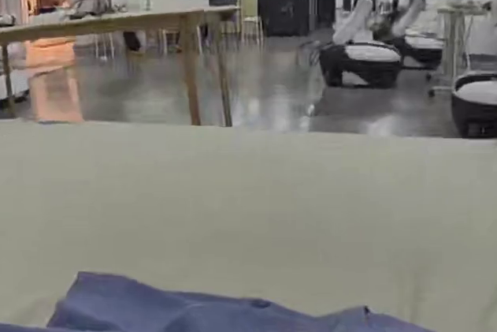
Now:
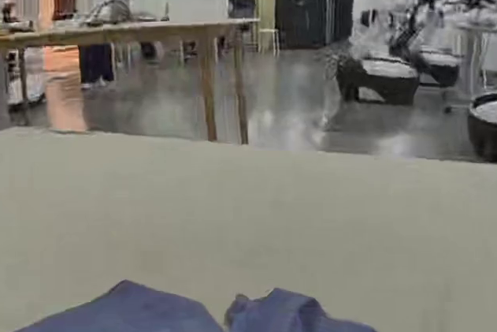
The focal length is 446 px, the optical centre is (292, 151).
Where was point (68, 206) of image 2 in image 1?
[54, 194]
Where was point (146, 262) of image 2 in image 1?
[136, 250]
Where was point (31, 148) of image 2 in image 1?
[17, 139]
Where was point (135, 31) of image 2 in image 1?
[118, 21]
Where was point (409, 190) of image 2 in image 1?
[390, 168]
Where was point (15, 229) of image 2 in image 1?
[3, 218]
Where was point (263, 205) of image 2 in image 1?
[246, 186]
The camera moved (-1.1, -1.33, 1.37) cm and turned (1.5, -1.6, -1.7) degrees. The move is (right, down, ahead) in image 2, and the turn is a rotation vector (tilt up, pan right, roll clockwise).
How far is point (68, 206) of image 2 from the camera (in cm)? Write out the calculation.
Match in image 1: (54, 194)
Lens distortion: too large to triangulate
Depth by eye ≈ 73.2 cm
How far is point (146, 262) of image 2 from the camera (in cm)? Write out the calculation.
Match in image 1: (136, 250)
Lens distortion: too large to triangulate
Depth by eye ≈ 57.0 cm
